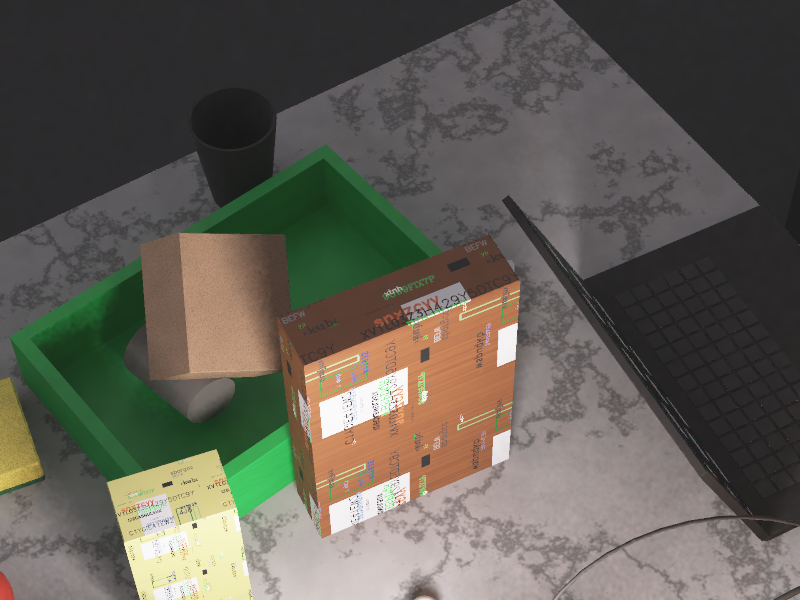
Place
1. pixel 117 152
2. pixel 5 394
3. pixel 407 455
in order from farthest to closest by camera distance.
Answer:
pixel 117 152, pixel 5 394, pixel 407 455

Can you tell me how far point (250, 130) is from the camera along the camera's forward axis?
1.823 metres

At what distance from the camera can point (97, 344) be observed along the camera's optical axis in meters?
1.720

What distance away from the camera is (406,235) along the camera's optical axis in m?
1.712

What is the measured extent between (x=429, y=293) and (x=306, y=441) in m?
0.176

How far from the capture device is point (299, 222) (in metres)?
1.817

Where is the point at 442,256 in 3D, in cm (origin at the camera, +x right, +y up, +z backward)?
(3.5, 3.6, -143.8)

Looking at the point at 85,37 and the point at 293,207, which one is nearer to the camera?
the point at 293,207

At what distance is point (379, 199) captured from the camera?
68.49 inches

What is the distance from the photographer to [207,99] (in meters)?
1.782

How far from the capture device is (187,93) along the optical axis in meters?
2.951

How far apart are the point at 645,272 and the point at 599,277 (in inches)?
1.86

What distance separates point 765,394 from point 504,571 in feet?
1.031

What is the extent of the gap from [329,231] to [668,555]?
1.628 feet

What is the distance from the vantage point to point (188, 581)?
1.488m

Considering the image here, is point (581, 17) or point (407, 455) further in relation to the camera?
point (581, 17)

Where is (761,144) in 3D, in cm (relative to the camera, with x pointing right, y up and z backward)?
(59.5, 25.6, -286.2)
